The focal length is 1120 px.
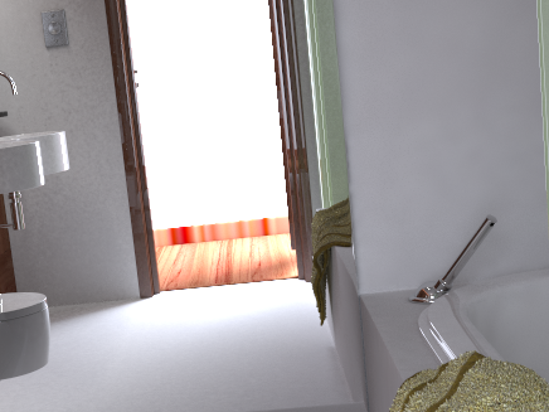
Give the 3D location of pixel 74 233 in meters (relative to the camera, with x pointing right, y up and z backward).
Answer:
(-0.51, -0.07, -2.85)

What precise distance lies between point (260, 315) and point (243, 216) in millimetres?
262

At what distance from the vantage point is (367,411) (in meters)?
2.93

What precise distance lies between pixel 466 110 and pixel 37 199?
1.10 m

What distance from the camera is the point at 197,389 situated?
2906 millimetres

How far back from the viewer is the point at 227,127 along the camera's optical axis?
9.27 feet

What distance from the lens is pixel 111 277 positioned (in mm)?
2863

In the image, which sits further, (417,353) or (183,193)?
(183,193)

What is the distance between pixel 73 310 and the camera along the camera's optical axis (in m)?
2.87

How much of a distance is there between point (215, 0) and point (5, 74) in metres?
0.56

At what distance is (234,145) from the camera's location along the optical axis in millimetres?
2830

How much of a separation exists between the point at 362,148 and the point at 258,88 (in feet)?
0.98

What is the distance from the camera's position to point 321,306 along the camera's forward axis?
2888mm

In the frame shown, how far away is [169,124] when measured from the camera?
2818 mm

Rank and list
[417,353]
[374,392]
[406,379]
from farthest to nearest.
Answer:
[374,392] → [417,353] → [406,379]

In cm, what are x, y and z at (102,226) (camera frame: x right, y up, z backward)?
(-44, -5, -285)

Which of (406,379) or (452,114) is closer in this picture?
(406,379)

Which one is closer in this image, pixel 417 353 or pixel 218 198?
pixel 417 353

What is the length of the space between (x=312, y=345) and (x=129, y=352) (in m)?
0.48

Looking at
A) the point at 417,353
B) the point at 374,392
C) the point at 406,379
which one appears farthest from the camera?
the point at 374,392

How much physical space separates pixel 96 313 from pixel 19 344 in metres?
0.22

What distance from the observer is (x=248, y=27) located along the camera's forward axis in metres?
2.80

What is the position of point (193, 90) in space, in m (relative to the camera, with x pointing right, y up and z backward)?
(-0.20, 0.29, -2.81)
